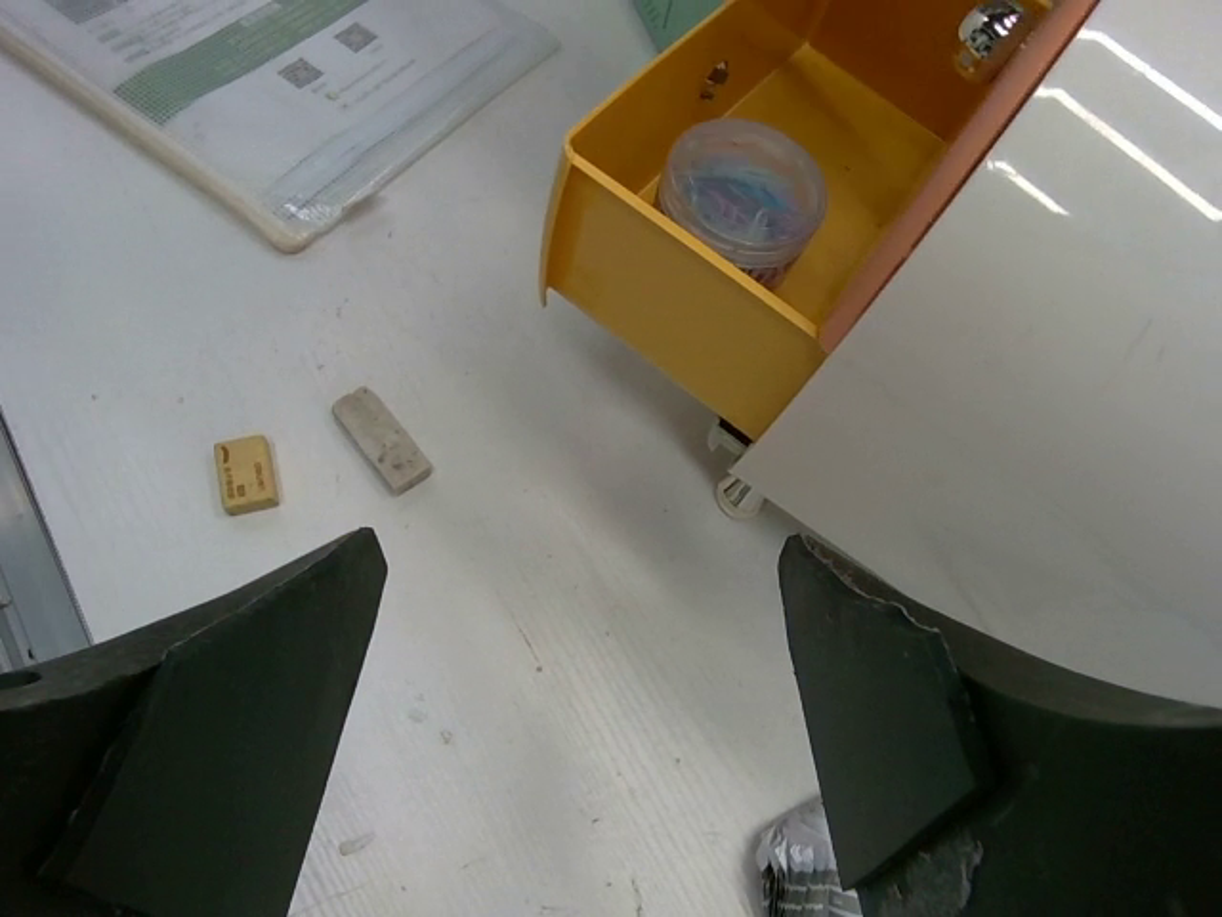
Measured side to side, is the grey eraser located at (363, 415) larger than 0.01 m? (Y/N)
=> Y
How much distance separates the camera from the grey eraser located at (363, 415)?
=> 0.356 m
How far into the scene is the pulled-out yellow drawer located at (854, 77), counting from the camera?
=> 0.369 m
